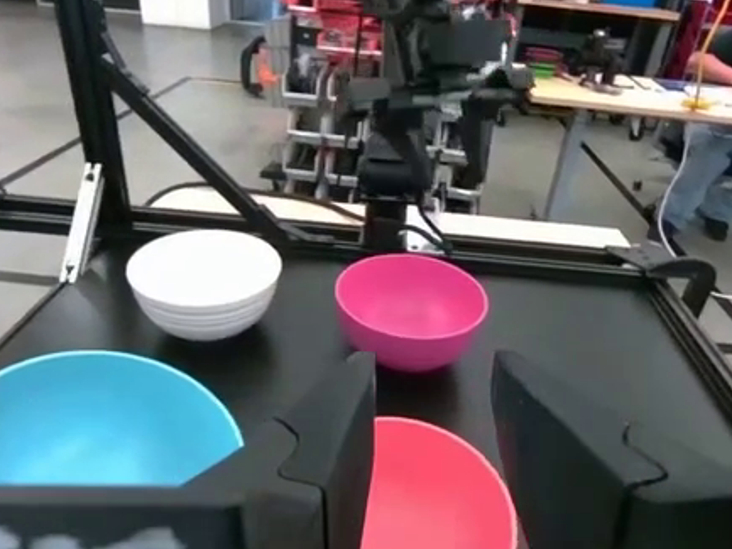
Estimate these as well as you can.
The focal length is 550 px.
- Not the pixel distance, the real one: how far is the red bowl near (428,497) from the desk near (715,98)? Round it.
- 2.5 meters
- Can you tell me which is farther away, the red bowl near (428,497) or the spot at pixel (558,24)?
- The spot at pixel (558,24)
- I need to know which is nearer the camera, the desk near (715,98) or the spot at pixel (244,455).
- The spot at pixel (244,455)
- Of the spot at pixel (646,445) and the spot at pixel (5,70), which is a longer way from the camera?
- The spot at pixel (5,70)
- What's the camera depth reading for the spot at pixel (590,193)? Round it.
- 3.2 meters
